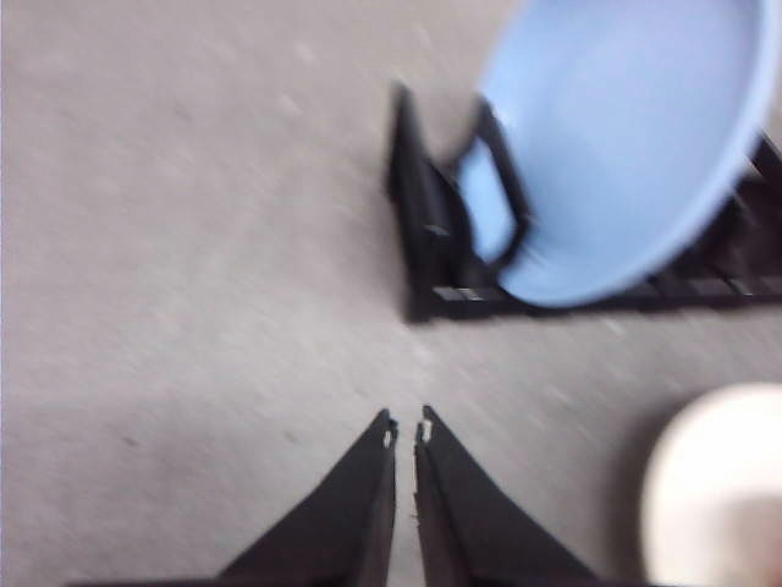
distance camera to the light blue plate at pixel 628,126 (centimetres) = 29.7
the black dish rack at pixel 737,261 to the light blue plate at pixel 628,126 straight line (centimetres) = 13.0
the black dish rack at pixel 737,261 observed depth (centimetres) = 35.6
